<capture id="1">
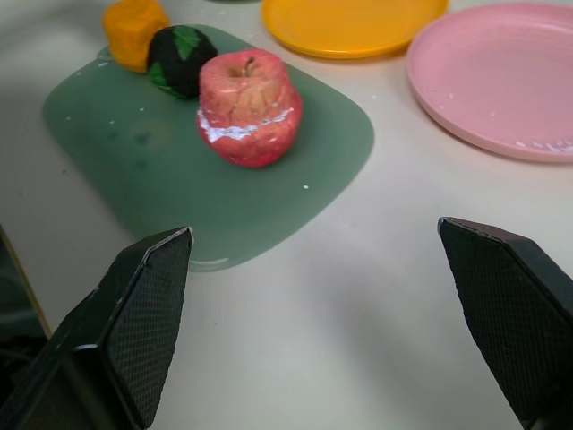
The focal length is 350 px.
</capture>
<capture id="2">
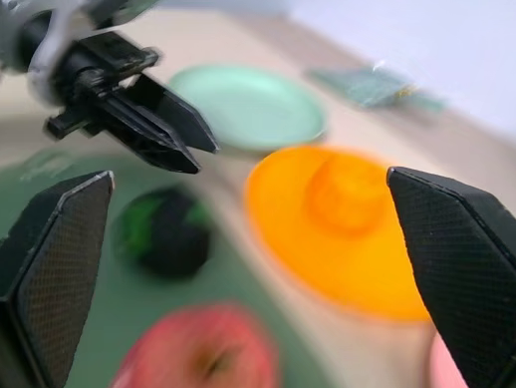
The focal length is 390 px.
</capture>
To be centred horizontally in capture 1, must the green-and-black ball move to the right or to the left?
right

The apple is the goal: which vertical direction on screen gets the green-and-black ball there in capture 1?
down

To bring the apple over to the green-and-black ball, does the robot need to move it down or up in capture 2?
up

